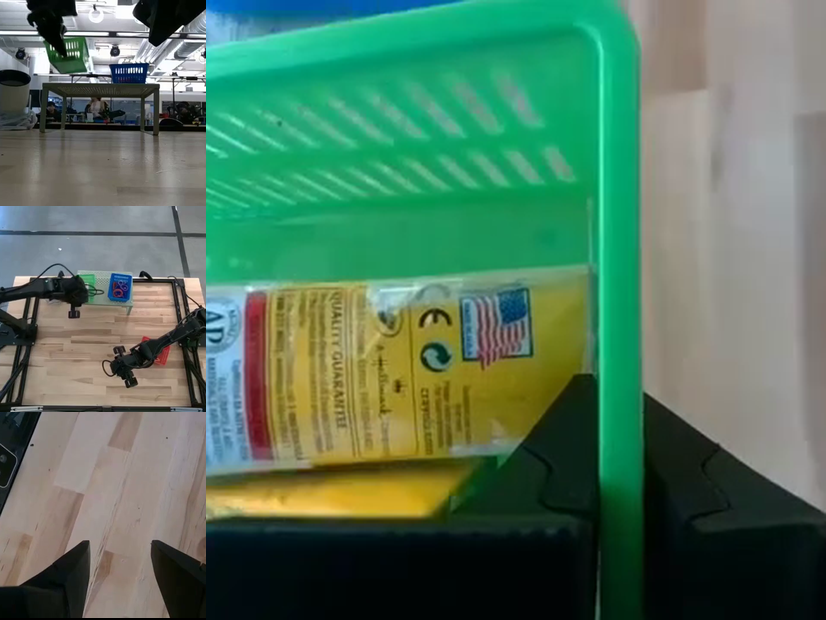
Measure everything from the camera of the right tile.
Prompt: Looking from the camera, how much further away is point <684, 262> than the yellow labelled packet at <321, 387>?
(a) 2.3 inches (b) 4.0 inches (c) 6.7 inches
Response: (c) 6.7 inches

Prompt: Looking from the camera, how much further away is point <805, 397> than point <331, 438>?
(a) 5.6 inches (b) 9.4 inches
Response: (a) 5.6 inches

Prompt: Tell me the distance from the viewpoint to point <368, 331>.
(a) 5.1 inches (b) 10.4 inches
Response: (a) 5.1 inches

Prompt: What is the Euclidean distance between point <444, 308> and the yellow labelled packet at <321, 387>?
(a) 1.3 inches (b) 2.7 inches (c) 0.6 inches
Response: (a) 1.3 inches

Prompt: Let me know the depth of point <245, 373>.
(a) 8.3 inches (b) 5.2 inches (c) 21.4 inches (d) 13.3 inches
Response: (b) 5.2 inches

